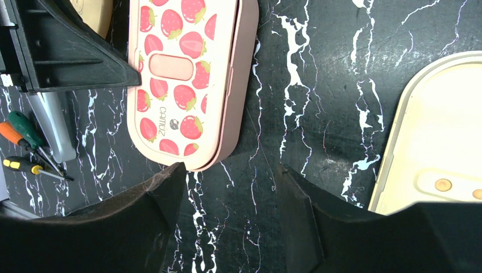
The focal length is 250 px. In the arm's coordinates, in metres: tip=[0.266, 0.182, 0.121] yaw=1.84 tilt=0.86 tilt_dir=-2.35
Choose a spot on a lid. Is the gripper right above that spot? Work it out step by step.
Lid: at (431, 163)
Where the gripper would land: (286, 141)
Error right in the picture: about 0.115 m
Error up in the picture: about -0.006 m
Picture right, in the arm's axes = (cos(yaw), sin(yaw)) = (cos(1.84), sin(1.84)) = (-0.266, 0.964)
Picture up, in the arm's axes = (-sin(yaw), cos(yaw)) = (-0.964, -0.266)
Move = error right * picture right + error up * picture up = 0.115 * (-0.266, 0.964) + (-0.006) * (-0.964, -0.266) = (-0.025, 0.112) m
Target = tip + move = (0.266, 0.182) + (-0.025, 0.112) = (0.241, 0.294) m
Distance to move = sqrt((-0.025)^2 + 0.112^2) = 0.115 m
Lined up (within 0.02 m)? 0.115 >= 0.02, so no
